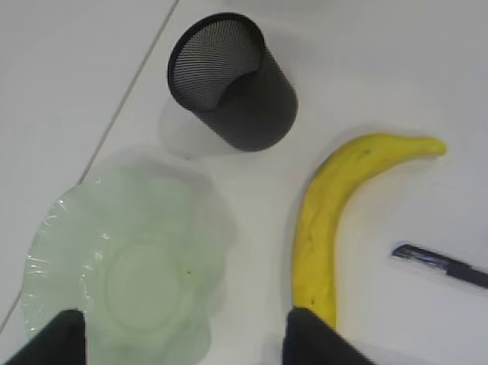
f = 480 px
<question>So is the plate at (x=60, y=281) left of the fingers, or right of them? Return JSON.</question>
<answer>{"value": "left"}</answer>
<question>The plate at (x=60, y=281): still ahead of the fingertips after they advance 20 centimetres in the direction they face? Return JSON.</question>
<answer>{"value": true}</answer>
